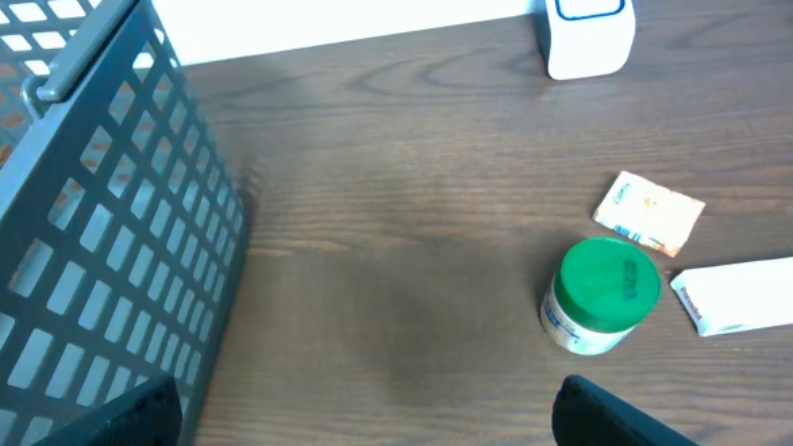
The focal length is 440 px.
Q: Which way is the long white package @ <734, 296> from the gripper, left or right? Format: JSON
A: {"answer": "right"}
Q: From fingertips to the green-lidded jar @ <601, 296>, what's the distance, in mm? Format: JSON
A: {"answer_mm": 266}
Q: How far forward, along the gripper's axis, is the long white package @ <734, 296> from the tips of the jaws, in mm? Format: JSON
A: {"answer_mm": 221}
